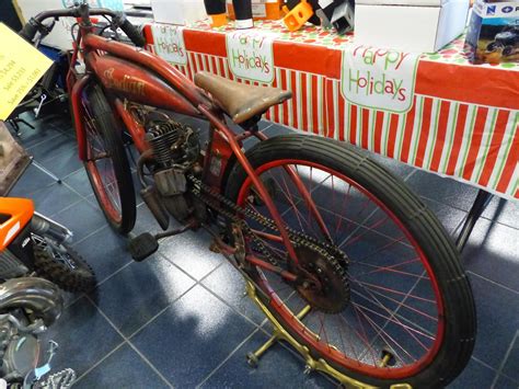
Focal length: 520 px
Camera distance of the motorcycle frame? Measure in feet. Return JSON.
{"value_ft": 4.4}
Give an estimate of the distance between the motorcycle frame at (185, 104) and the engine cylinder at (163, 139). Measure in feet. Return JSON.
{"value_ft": 0.4}
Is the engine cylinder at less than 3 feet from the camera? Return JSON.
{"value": false}
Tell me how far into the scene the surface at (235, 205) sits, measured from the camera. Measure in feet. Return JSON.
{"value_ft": 4.3}
